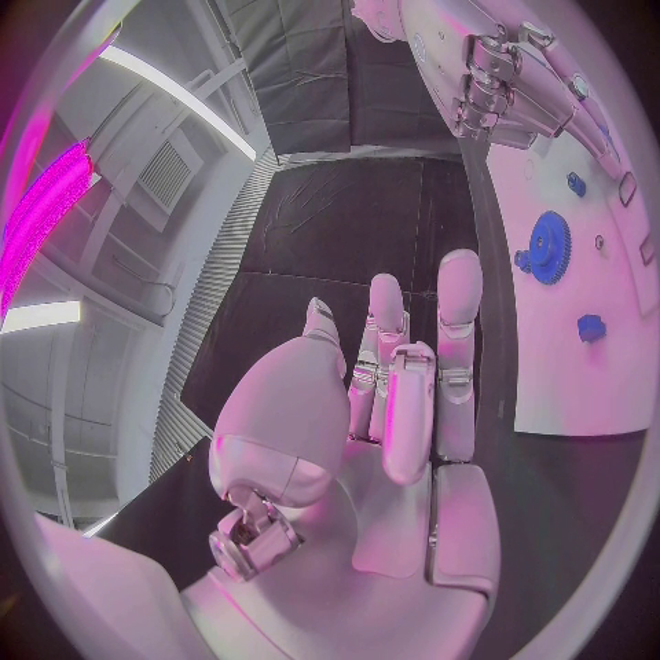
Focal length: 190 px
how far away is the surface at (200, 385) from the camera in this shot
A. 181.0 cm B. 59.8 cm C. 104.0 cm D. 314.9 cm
C.
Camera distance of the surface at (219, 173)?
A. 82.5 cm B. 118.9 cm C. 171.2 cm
C.
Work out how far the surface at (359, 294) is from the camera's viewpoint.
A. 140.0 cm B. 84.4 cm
B.
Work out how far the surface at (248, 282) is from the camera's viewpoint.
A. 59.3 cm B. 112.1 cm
B.
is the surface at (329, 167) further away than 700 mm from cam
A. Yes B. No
A.
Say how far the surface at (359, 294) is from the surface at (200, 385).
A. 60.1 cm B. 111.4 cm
B.
